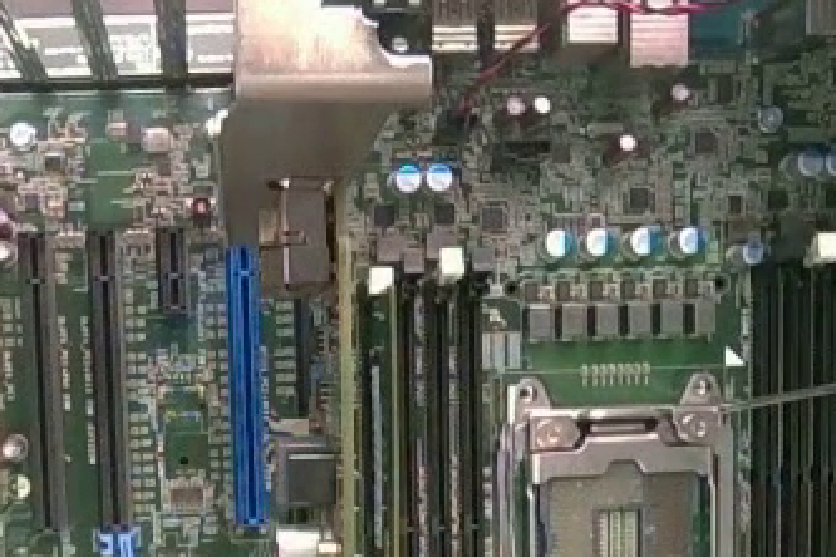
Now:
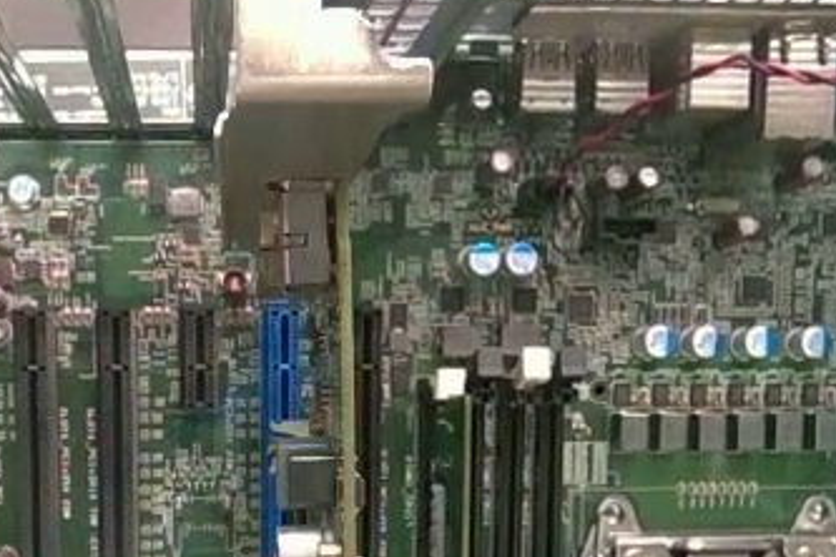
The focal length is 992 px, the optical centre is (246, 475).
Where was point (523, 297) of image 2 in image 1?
[444, 212]
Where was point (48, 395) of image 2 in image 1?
[49, 305]
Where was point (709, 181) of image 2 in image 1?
[597, 109]
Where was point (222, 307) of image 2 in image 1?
[191, 227]
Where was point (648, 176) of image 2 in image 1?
[542, 105]
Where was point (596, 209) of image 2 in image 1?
[501, 135]
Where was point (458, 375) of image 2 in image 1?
[386, 272]
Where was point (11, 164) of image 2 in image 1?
[11, 113]
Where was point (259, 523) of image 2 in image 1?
[229, 409]
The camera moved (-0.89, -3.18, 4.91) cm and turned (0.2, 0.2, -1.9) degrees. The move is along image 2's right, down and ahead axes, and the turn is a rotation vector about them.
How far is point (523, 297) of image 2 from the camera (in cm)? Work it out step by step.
In image 1: (444, 212)
Lens distortion: small
With the camera's turn undone = (444, 212) rotated by (-0.2, -0.2, 1.9) degrees = (449, 223)
Disparity in x = 449 - 523 = -74 px
Pixels from centre = 449 - 246 = 203 px
Depth = (focal length × move right - pixels from centre × move ahead) / disparity = (992 × (-0.89) - 203 × 4.91) / (-74) = (-882.88 - 996.73) / (-74) = -1879.61 / (-74) = 25.4 cm
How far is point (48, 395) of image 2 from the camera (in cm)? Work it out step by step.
In image 1: (49, 305)
Lens distortion: small
With the camera's turn undone = (49, 305) rotated by (-0.2, -0.2, 1.9) degrees = (51, 302)
Disparity in y = 302 - 395 = -93 px
Pixels from centre = 302 - 475 = -173 px
Depth = (focal length × move down - pixels from centre × move ahead) / disparity = (992 × (-3.18) - (-173) × 4.91) / (-93) = (-3154.56 - (-849.43)) / (-93) = -2305.13 / (-93) = 24.8 cm
